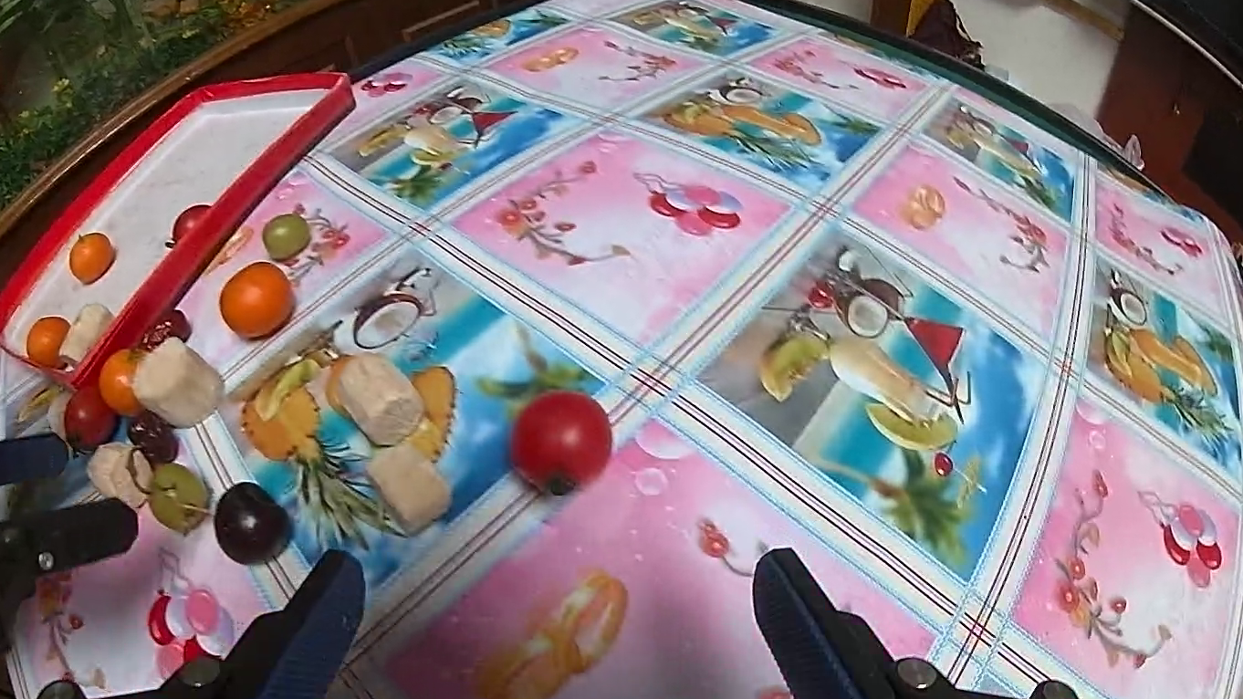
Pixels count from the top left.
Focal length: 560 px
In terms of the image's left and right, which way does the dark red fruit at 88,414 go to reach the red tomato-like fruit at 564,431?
Right
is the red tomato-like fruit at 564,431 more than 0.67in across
Yes
